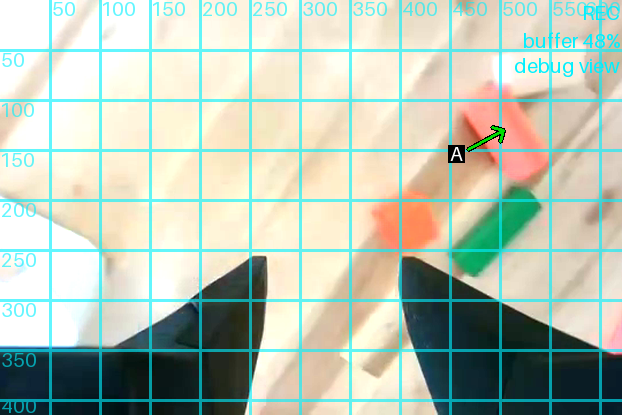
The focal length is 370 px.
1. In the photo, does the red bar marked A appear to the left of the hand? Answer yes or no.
no
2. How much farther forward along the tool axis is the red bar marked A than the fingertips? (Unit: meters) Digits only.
0.156
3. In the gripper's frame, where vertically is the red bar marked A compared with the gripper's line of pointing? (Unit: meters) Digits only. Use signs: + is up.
0.021
